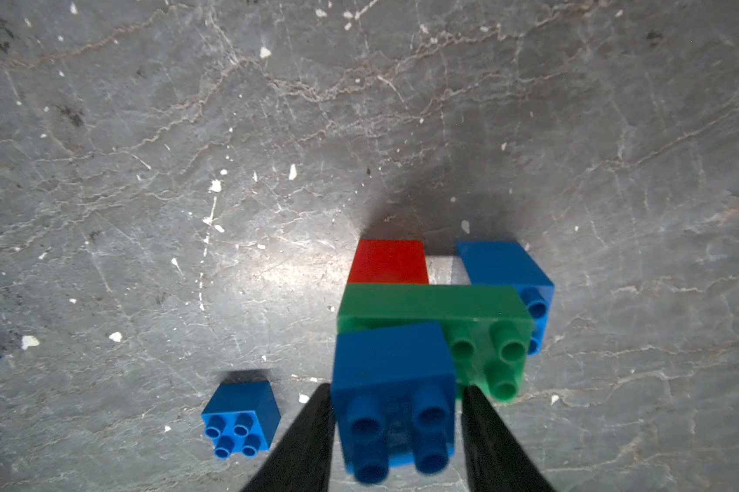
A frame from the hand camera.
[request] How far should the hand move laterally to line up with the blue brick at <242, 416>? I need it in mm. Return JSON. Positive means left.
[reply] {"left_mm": 91}
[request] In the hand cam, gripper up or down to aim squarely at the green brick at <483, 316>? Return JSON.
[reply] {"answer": "up"}
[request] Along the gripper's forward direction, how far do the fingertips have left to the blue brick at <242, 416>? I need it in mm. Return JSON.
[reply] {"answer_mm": 41}
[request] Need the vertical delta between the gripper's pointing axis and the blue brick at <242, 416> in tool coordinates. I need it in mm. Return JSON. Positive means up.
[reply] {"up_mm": -73}
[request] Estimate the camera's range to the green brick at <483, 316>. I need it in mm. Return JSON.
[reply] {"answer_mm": 91}
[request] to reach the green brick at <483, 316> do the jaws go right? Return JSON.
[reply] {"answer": true}
